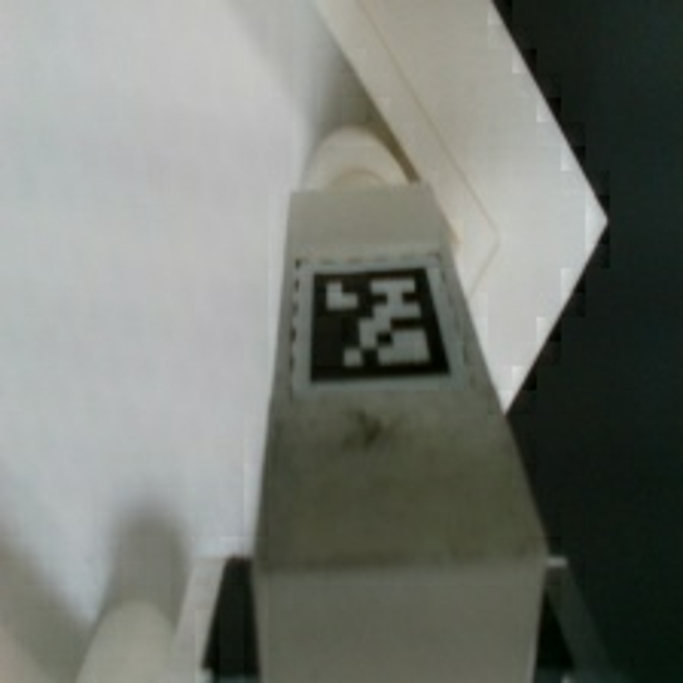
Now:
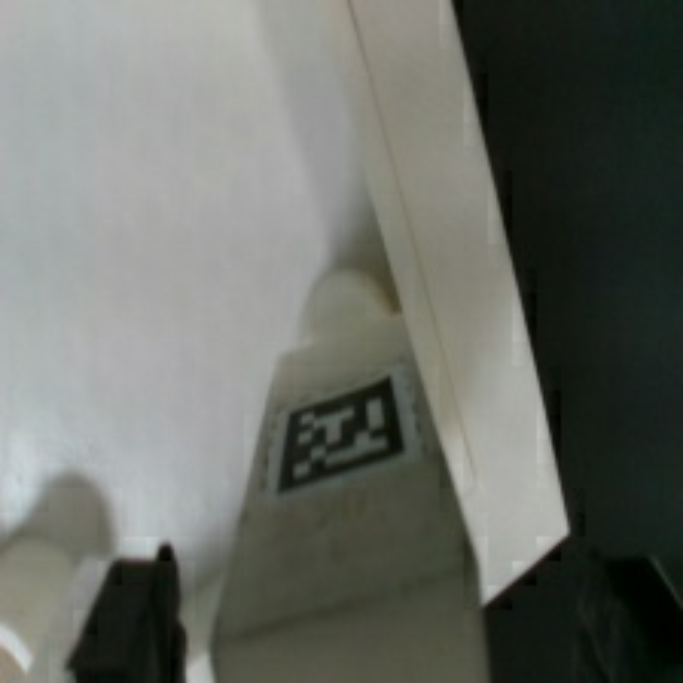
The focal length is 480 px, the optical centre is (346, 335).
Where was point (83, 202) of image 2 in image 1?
[80, 261]
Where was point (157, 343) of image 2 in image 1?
[175, 343]
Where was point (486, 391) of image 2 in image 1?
[486, 135]
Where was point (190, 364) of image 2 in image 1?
[210, 341]
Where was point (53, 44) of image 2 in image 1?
[18, 135]
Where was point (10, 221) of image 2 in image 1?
[22, 327]
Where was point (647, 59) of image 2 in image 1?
out of view
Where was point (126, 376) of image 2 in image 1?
[156, 395]
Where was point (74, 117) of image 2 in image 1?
[52, 188]
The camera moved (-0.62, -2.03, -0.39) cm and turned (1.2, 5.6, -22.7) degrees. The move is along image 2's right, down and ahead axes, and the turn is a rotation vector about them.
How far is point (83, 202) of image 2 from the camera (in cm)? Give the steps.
In image 1: (80, 261)
Lens distortion: small, but non-square pixels can throw off triangulation
Estimated depth ≈ 14.2 cm
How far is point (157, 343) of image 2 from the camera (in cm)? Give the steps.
In image 1: (175, 343)
Lens distortion: small
Corrected for the turn = (175, 343) rotated by (-1.2, -5.6, 22.7) degrees = (130, 275)
Disparity in y = 275 - 343 = -68 px
Pixels from centre = 275 - 335 = -60 px
Depth = (focal length · move down - pixels from centre · move ahead) / disparity = (480 · (-2.03) - (-60) · (-0.39)) / (-68) = (-974.4 - 23.4) / (-68) = -997.8 / (-68) = 14.7 cm
